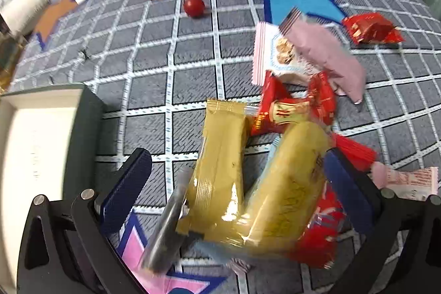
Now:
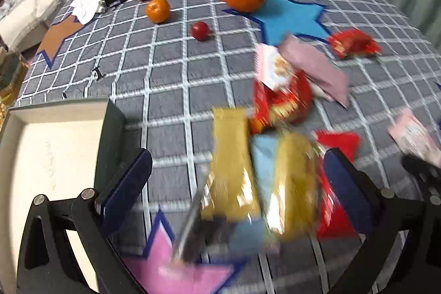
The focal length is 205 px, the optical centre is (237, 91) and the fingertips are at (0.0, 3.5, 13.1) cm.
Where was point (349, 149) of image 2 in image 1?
[359, 160]
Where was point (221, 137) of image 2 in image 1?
[211, 135]
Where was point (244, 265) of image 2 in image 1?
[220, 283]
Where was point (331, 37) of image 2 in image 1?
[346, 19]
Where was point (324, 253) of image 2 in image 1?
[313, 282]
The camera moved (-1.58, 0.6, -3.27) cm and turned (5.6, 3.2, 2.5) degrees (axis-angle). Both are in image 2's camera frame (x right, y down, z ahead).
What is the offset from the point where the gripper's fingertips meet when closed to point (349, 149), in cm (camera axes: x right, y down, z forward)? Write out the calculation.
Same point in image 1: (359, 160)
Lens distortion: large, but it mostly cancels out here
Without the rotation = (359, 160) rotated by (-5.6, -3.2, -2.5) degrees = (351, 175)
Shift in y = 175 − 149 = 26 px
Pixels from centre = 175 − 91 = 84 px
Depth = (focal length × move down − pixels from centre × move ahead) / shift = (205 × 0.6 − 84 × (-3.27)) / 26 = (123 − (-274.68)) / 26 = 397.68 / 26 = 15.3 cm
Right of the camera ≈ 9.7 cm
Down from the camera ≈ 5.0 cm
From the fingertips = (right, down, depth) − fingertips = (9.7, 5.0, 15.3) − (0.0, 3.5, 13.1) = (9.7, 1.5, 2.2) cm
Between the fingers? no
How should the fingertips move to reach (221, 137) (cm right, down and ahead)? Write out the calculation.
Same point in image 1: (211, 135)
Lens distortion: small
Without the rotation = (211, 135) rotated by (-5.6, -3.2, -2.5) degrees = (201, 158)
Shift in y = 158 − 137 = 21 px
Pixels from centre = 158 − 91 = 67 px
Depth = (focal length × move down − pixels from centre × move ahead) / shift = (205 × 0.6 − 67 × (-3.27)) / 21 = (123 − (-219.09)) / 21 = 342.09 / 21 = 16.3 cm
Right of the camera = (x − centre x) × depth / focal length = (221 − 237) × 16.3 / 205 = -1.3 cm
Down from the camera = (y − centre y) × depth / focal length = (137 − 91) × 16.3 / 205 = 3.7 cm
From the fingertips = (right, down, depth) − fingertips = (-1.3, 3.7, 16.3) − (0.0, 3.5, 13.1) = (-1.3, 0.2, 3.2) cm
Between the fingers? no
